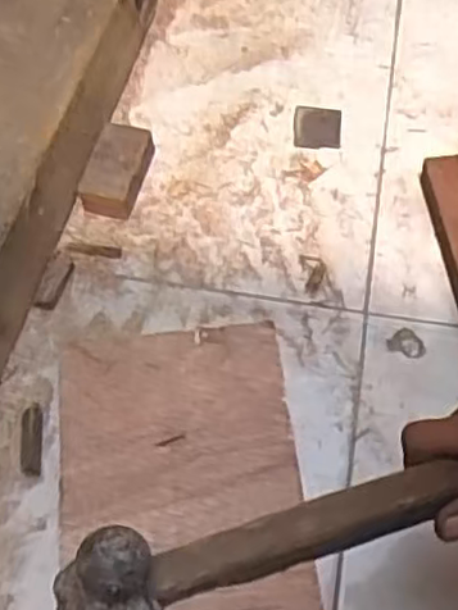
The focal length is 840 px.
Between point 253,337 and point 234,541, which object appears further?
point 253,337

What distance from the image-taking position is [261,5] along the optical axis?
2.694 feet

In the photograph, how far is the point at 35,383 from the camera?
0.623 metres

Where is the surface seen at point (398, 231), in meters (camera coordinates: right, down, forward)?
(0.138, -0.061, 0.682)

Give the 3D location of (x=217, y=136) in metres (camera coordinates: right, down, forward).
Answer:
(-0.010, -0.150, 0.736)

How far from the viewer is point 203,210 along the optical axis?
698mm

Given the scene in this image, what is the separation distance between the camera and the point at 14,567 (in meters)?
0.556

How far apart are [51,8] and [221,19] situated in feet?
0.588

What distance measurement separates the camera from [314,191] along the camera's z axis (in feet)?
2.305

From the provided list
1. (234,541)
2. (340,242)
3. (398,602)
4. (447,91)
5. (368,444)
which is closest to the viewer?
(234,541)

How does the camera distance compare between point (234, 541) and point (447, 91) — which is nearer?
point (234, 541)

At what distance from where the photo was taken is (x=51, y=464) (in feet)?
1.942

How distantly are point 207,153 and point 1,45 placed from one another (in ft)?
0.634

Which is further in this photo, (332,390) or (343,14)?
(343,14)

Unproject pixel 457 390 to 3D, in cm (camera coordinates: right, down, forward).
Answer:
(16.6, 6.2, 61.0)

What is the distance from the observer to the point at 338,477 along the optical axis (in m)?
0.581

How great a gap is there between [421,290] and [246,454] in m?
0.196

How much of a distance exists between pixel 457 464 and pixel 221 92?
47.2 centimetres

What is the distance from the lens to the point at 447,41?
0.784 metres

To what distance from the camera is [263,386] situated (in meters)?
0.601

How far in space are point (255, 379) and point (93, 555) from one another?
0.317 m

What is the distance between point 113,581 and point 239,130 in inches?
20.23

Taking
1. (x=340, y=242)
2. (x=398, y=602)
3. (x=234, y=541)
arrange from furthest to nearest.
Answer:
1. (x=340, y=242)
2. (x=398, y=602)
3. (x=234, y=541)
